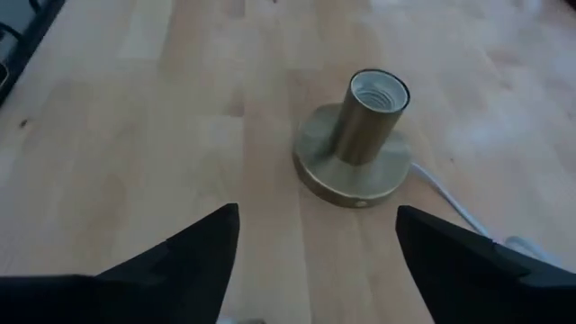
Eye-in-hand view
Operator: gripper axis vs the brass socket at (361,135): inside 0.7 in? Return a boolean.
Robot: False
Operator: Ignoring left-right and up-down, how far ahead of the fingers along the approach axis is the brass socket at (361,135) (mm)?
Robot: 106 mm
